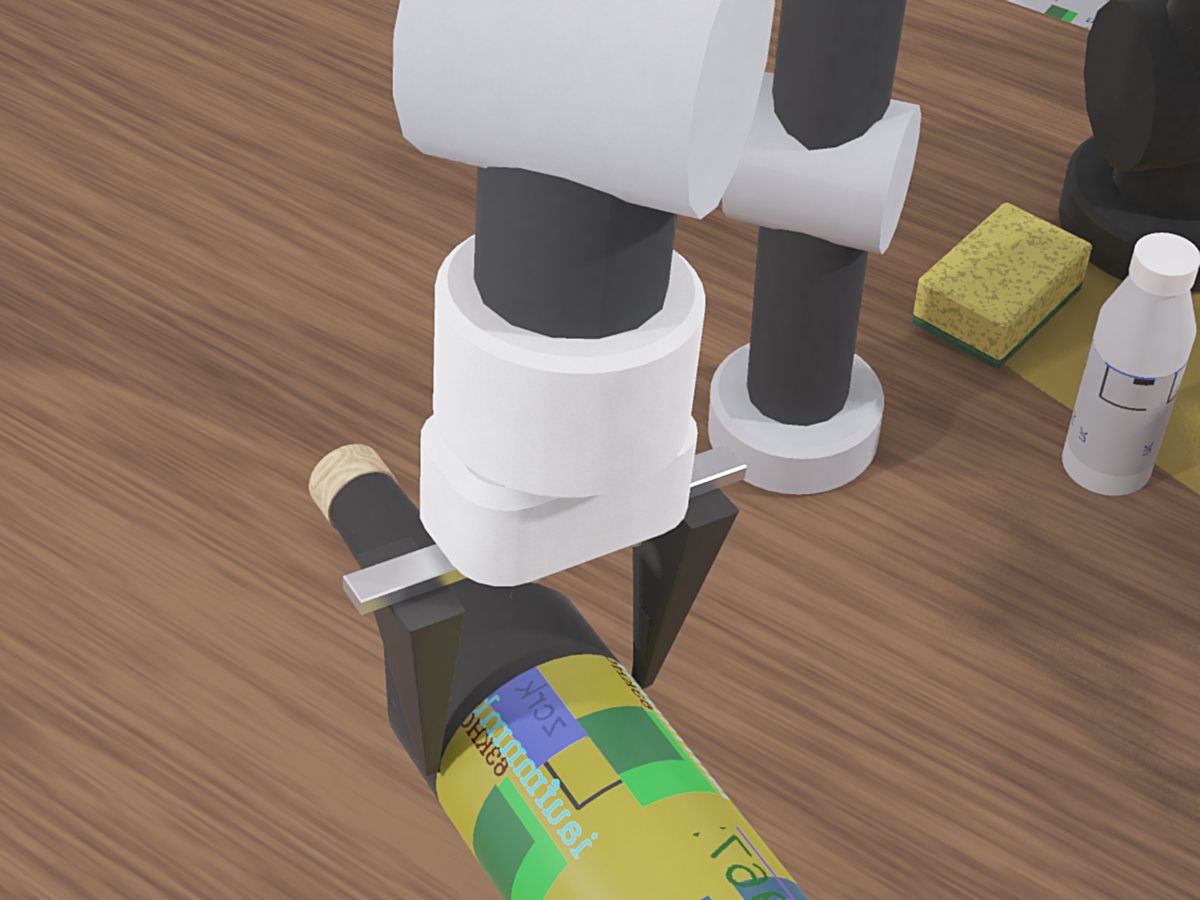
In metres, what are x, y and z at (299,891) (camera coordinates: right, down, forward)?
(-0.130, 0.191, 0.807)

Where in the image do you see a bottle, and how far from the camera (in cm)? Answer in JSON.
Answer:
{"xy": [1134, 369], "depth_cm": 89.5}

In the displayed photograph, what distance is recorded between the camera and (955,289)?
1016 mm

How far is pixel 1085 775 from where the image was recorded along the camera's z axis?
0.85 m

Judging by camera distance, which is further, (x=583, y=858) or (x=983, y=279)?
(x=983, y=279)

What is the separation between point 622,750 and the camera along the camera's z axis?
57.3 cm

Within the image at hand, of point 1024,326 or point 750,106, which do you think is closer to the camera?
point 750,106

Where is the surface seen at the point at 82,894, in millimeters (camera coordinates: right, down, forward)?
(-224, 192, 806)

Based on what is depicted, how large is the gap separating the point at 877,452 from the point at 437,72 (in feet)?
1.91

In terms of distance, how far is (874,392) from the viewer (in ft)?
3.16

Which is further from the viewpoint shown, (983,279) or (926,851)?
(983,279)

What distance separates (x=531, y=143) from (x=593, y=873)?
0.22 metres

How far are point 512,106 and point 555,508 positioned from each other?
0.13m

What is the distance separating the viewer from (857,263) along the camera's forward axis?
34.56 inches

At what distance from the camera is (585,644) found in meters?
0.61

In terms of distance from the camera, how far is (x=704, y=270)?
3.542ft

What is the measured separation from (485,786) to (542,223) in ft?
0.66

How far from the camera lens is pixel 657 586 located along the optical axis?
600mm
